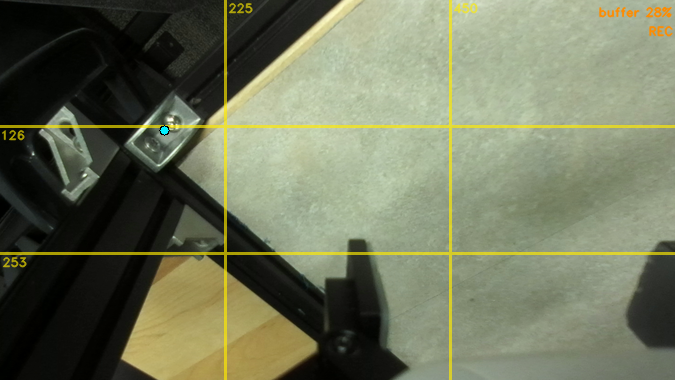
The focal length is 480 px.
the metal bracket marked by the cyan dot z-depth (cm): 22.9
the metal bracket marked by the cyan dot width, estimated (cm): 2.0
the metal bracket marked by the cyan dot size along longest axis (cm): 3.5
